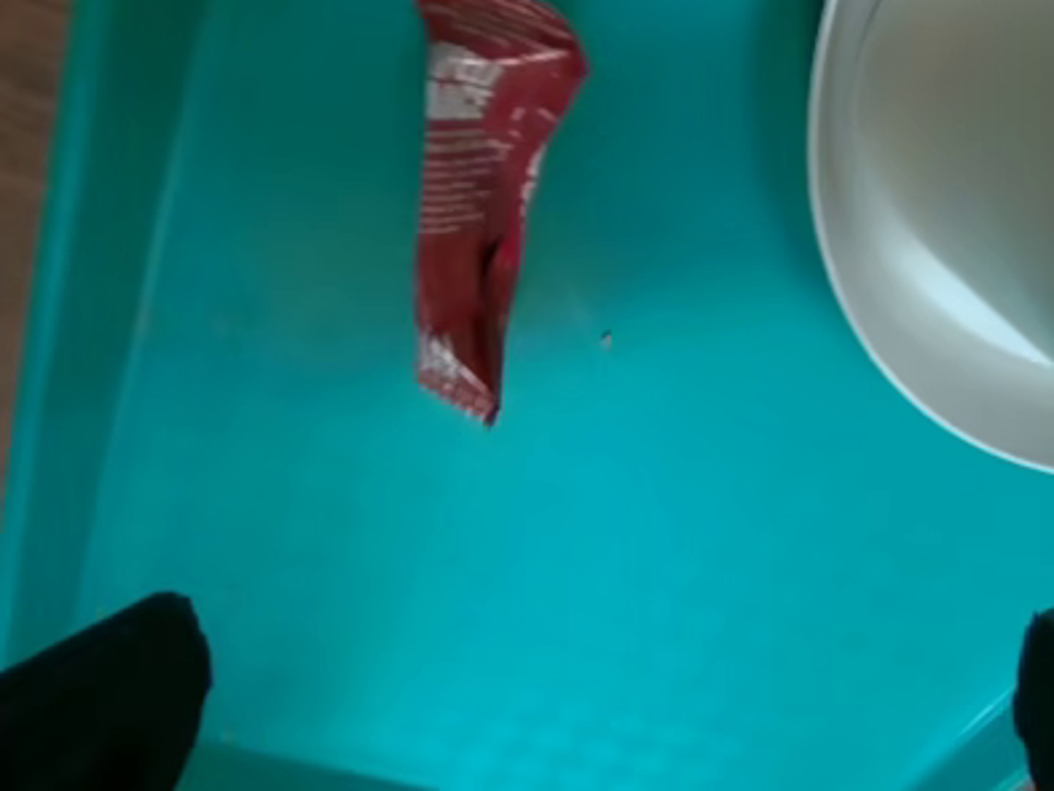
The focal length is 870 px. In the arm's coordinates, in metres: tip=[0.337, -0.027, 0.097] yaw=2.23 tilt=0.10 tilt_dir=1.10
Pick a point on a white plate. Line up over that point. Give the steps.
White plate: at (977, 379)
Spot straight below the gripper: (590, 240)
Offset right in the picture ≈ 0.085 m
Offset up in the picture ≈ -0.031 m
Picture right, in the arm's axes = (cos(yaw), sin(yaw)) = (cos(2.23), sin(2.23)) = (-0.612, 0.790)
Picture up, in the arm's axes = (-sin(yaw), cos(yaw)) = (-0.790, -0.612)
Move = offset right × picture right + offset up × picture up = 0.085 × (-0.612, 0.790) + (-0.031) × (-0.790, -0.612) = (-0.028, 0.086) m
Goal = tip + move = (0.337, -0.027) + (-0.028, 0.086) = (0.309, 0.059) m
Distance to move = √((-0.028)² + 0.086²) = 0.090 m
Already lined up (within 0.02 m)? 0.090 ≥ 0.02, so no
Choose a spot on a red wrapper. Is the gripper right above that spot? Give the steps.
Red wrapper: at (508, 65)
Spot straight below the gripper: (590, 240)
Offset right in the picture ≈ -0.014 m
Offset up in the picture ≈ 0.041 m
Picture right, in the arm's axes = (cos(yaw), sin(yaw)) = (cos(2.23), sin(2.23)) = (-0.612, 0.790)
Picture up, in the arm's axes = (-sin(yaw), cos(yaw)) = (-0.790, -0.612)
Move = offset right × picture right + offset up × picture up = -0.014 × (-0.612, 0.790) + 0.041 × (-0.790, -0.612) = (-0.024, -0.036) m
Goal = tip + move = (0.337, -0.027) + (-0.024, -0.036) = (0.313, -0.063) m
Distance to move = √((-0.024)² + (-0.036)²) = 0.043 m
Lined up (within 0.02 m)? 0.043 ≥ 0.02, so no
